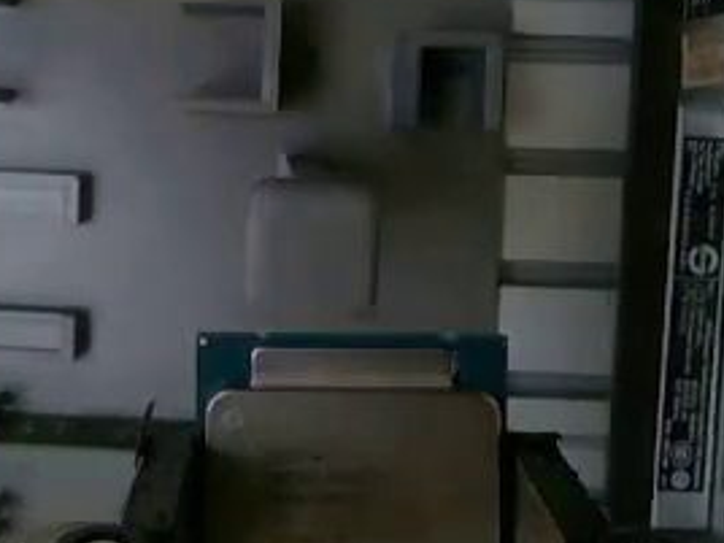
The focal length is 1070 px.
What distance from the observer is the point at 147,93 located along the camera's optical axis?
35.9cm

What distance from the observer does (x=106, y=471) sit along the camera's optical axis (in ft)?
1.228

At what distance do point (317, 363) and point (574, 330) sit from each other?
0.242m

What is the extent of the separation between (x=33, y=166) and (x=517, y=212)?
0.554ft

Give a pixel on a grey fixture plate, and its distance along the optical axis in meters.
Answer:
(185,214), 0.366 meters

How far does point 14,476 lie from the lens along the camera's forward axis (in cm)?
37.5

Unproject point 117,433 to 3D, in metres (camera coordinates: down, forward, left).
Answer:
(0.054, 0.363, 0.083)

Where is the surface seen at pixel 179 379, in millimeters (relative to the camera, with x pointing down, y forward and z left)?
(37, 375, 64)

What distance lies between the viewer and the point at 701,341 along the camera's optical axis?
0.369 metres

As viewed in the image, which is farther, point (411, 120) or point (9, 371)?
point (9, 371)

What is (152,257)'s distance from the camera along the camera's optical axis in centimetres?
36.7

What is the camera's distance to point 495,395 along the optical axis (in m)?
0.164

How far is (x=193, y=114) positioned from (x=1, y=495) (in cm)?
14.9

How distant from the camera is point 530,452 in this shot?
0.530ft

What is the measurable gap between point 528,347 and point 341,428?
0.782ft

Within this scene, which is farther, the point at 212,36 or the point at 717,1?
the point at 212,36

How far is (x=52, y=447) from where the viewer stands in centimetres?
35.2

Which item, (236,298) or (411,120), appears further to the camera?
(236,298)
